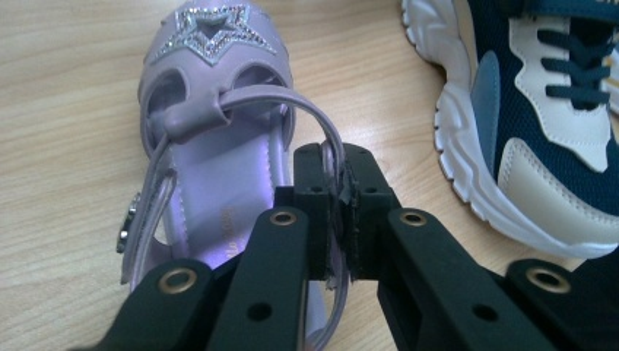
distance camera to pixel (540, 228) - 15.0 cm.
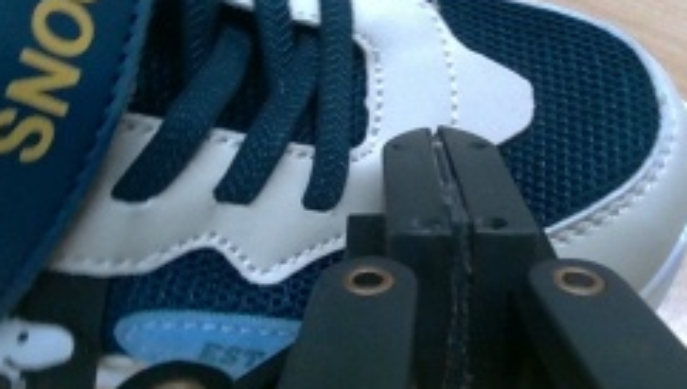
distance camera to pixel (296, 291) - 9.9 cm.
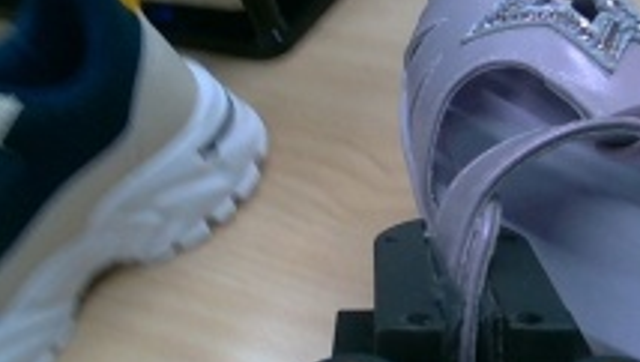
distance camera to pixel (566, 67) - 11.0 cm.
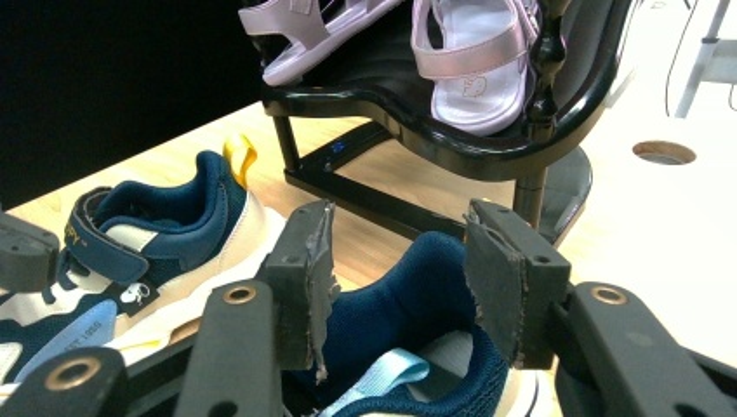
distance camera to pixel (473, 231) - 9.4 cm.
